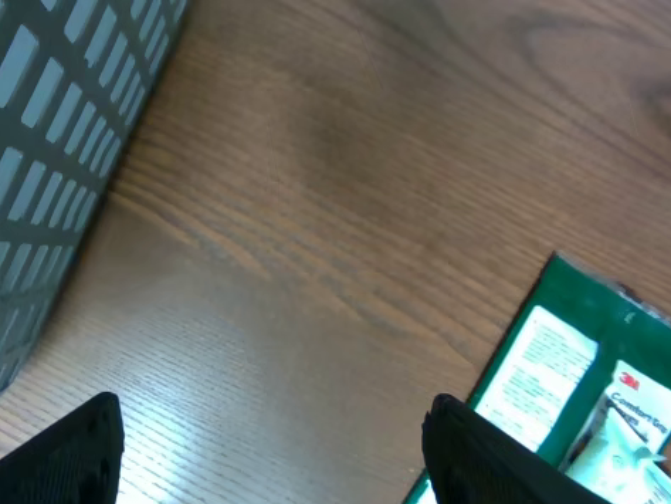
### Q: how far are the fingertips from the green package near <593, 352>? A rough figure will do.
33 cm

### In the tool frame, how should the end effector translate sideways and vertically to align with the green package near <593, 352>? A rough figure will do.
right by 23 cm / down by 13 cm

